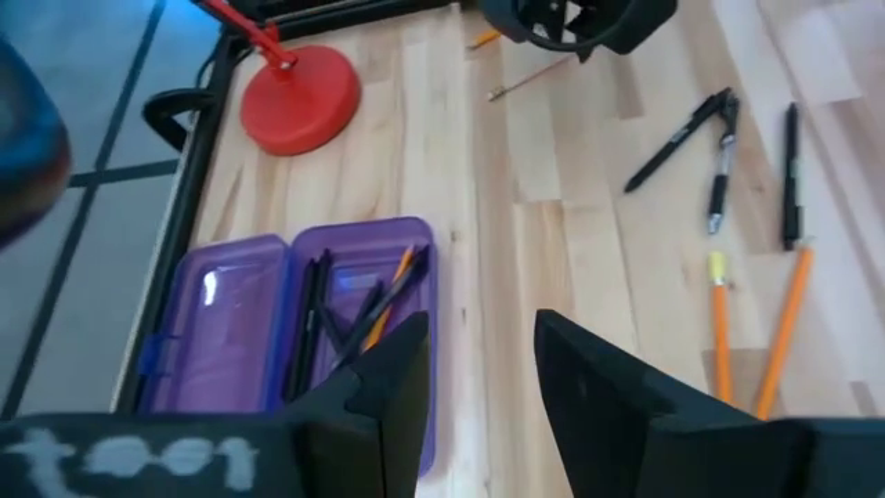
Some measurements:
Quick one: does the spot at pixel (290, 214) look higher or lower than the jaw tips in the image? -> Higher
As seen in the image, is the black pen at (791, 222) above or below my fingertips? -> Above
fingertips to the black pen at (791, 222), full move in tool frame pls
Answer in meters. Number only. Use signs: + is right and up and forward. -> +0.265, -0.042, +0.245
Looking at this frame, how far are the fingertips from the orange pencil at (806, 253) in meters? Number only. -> 0.359
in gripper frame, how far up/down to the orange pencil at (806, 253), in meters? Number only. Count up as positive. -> -0.062
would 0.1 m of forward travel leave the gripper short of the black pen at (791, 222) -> Yes
